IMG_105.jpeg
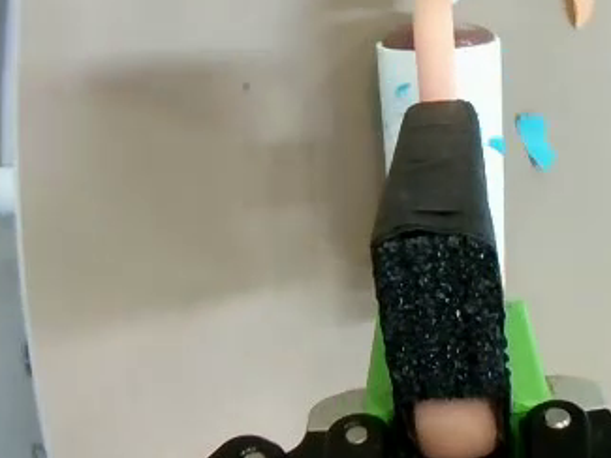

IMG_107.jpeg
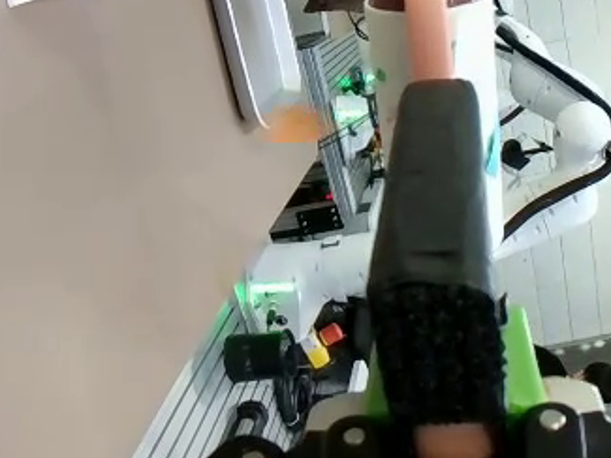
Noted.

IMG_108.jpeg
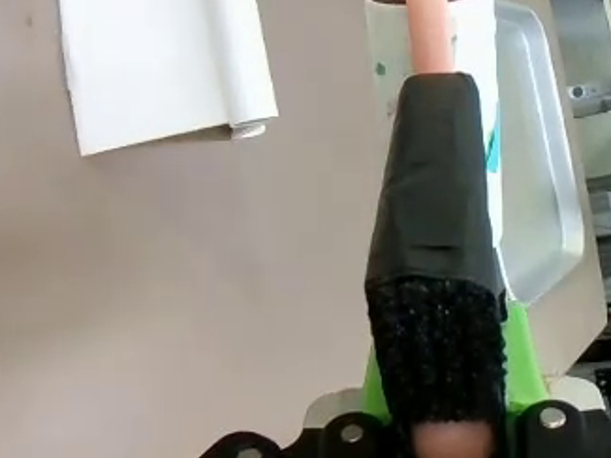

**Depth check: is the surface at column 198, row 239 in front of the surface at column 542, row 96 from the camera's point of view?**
Yes

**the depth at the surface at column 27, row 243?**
Approx. 33.4 cm

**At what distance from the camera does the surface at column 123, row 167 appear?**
Approx. 38.5 cm

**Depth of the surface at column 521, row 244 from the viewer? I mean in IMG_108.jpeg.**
Approx. 79.1 cm

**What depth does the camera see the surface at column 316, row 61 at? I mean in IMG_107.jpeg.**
Approx. 227.1 cm

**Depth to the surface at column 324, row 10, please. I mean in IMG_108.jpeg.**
Approx. 54.9 cm

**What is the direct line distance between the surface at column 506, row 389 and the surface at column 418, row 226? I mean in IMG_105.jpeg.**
Approx. 3.0 cm

